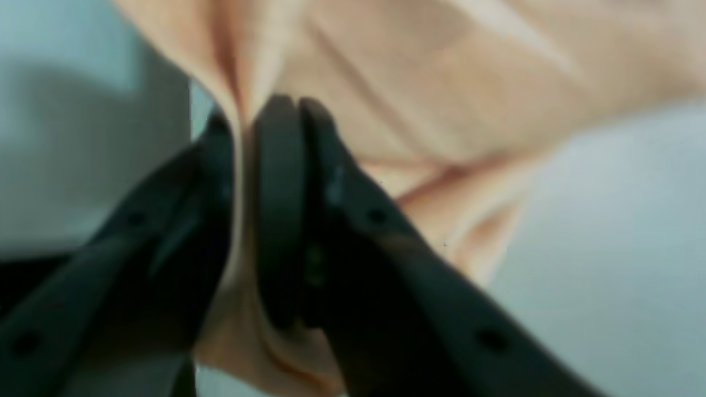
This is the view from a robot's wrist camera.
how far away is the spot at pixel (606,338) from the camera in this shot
0.295 m.
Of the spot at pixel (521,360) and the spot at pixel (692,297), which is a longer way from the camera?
The spot at pixel (692,297).
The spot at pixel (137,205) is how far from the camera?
0.086 m.
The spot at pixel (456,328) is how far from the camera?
0.067 m.
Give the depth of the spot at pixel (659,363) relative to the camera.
0.284 m.
